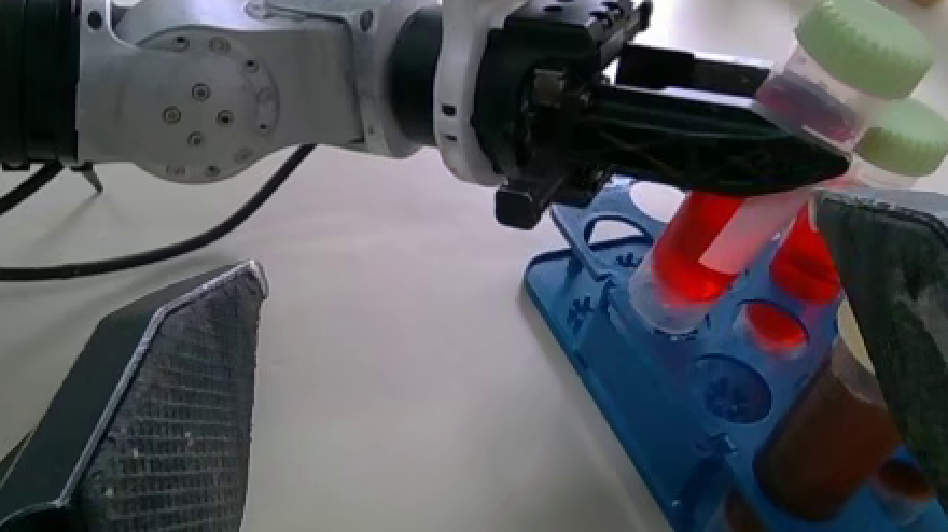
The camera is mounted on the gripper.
Would you mind estimating how wide the green cap @ <869, 46> is? -> 34mm
